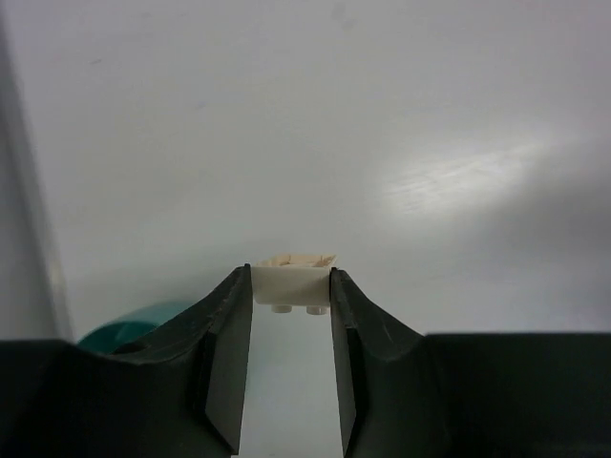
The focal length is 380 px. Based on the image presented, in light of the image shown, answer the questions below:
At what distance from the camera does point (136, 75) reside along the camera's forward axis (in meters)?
0.385

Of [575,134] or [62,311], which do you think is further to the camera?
[62,311]

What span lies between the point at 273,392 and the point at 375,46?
1.189 ft

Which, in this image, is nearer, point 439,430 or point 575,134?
point 439,430

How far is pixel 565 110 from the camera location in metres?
0.354

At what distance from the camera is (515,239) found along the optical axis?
0.360 meters

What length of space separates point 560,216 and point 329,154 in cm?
23.1

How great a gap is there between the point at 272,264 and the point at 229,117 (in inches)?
10.62

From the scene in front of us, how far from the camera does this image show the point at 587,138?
1.160ft

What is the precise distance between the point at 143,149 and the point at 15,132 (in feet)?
0.488

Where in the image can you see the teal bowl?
[134,324]

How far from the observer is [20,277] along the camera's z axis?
0.439m

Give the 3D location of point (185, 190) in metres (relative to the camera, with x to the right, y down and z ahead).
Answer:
(-0.127, -0.040, 0.384)

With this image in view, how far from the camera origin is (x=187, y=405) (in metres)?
0.067

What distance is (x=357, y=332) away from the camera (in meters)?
0.082

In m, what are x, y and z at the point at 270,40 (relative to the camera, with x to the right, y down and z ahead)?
(-0.039, -0.190, 0.374)

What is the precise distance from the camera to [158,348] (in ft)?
0.232

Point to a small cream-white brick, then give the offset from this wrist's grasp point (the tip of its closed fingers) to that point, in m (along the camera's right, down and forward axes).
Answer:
(294, 279), offset (0.001, 0.000, -0.006)

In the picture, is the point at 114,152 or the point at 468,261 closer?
the point at 468,261
